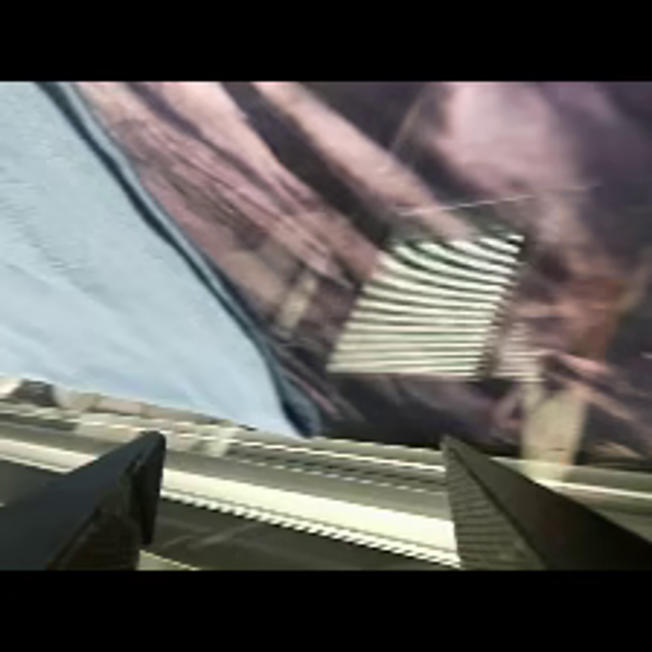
**Question:** Give the 3D distance separating the spot at pixel (615, 391) and the spot at pixel (88, 376).
(A) 61 millimeters (B) 95 millimeters (C) 226 millimeters (D) 146 millimeters
**Answer:** C

**Question:** What's the camera depth reading for the spot at pixel (88, 376)?
(A) 315 millimeters (B) 195 millimeters (C) 507 millimeters (D) 816 millimeters
**Answer:** A

**Question:** From where the camera is, is the spot at pixel (615, 391) the more distant one compared to the spot at pixel (368, 149)?
(A) Yes (B) No
**Answer:** A

